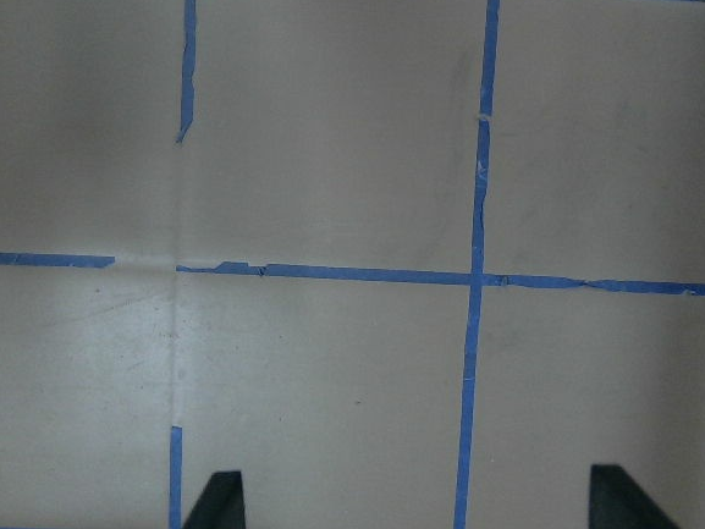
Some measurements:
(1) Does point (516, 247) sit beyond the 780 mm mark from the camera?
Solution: No.
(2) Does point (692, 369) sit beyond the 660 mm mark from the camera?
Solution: No.
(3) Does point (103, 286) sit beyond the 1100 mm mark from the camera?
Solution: No.
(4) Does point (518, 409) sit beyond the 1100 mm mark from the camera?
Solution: No.
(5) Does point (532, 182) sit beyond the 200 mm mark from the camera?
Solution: Yes.
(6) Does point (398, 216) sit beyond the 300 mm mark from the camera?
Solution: Yes.
